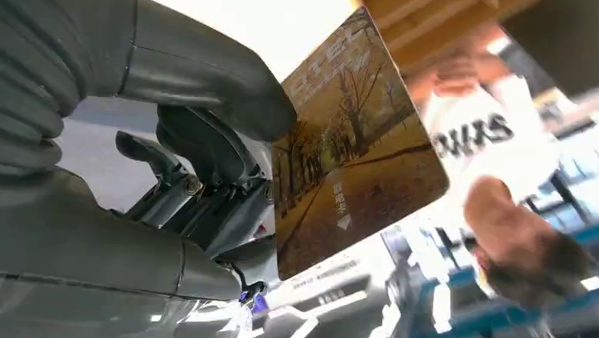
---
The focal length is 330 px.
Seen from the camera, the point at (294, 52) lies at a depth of 0.464 m.
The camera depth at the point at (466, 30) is 0.312 m.
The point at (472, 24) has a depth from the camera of 0.310 m.
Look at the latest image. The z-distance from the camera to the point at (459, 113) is 0.838 m.
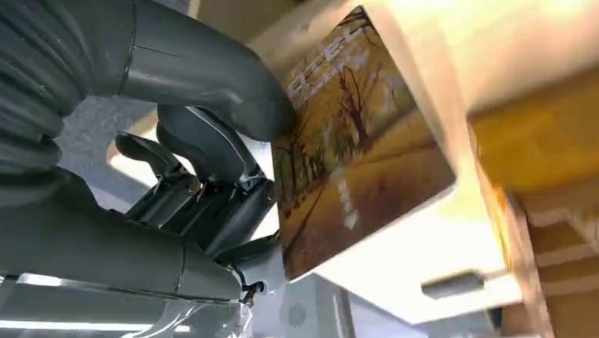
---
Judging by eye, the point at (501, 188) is 0.169 m from the camera.
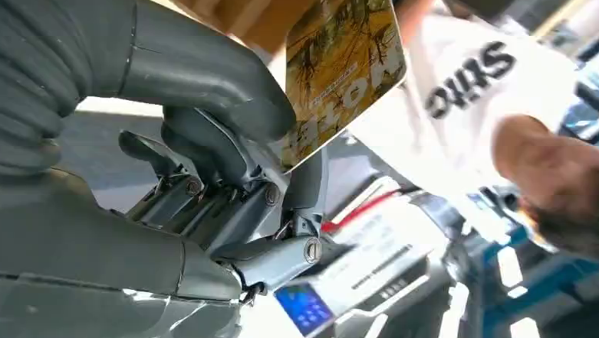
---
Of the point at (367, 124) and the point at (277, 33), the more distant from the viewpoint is the point at (367, 124).
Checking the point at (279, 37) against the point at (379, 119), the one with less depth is the point at (279, 37).
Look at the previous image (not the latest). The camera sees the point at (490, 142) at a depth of 0.188 m.
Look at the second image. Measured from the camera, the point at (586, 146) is 0.158 m away.
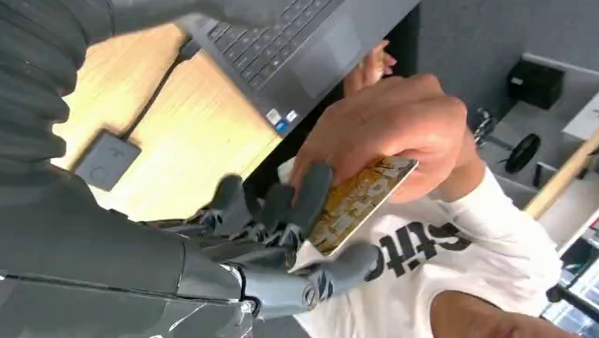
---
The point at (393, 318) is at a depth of 0.554 m.
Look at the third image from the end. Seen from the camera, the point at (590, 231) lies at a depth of 0.141 m.
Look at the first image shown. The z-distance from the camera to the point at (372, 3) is 0.293 m.
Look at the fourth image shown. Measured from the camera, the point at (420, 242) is 0.644 m away.
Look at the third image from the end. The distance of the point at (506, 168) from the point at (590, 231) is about 0.045 m.
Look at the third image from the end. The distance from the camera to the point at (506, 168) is 0.174 m.
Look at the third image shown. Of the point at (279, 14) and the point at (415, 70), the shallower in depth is the point at (279, 14).
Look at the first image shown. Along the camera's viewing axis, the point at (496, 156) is 0.834 m out.
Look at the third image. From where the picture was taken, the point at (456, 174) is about 0.750 m away.
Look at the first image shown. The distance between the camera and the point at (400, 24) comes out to 0.311 m.
